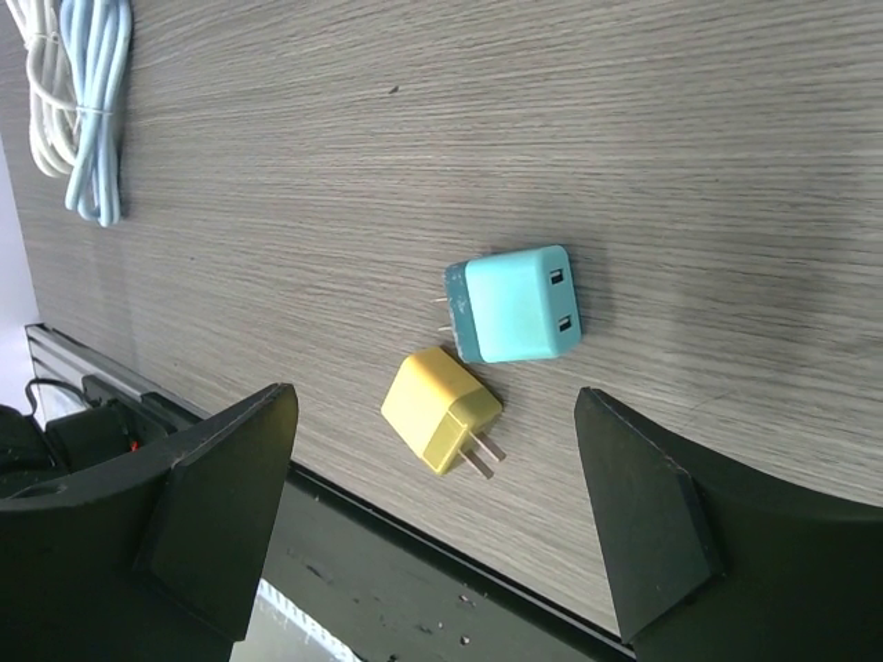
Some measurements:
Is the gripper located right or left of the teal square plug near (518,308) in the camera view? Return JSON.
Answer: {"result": "left"}
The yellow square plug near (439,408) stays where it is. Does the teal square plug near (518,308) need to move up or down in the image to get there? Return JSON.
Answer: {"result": "down"}
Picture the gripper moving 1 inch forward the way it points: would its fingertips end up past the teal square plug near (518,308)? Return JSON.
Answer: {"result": false}
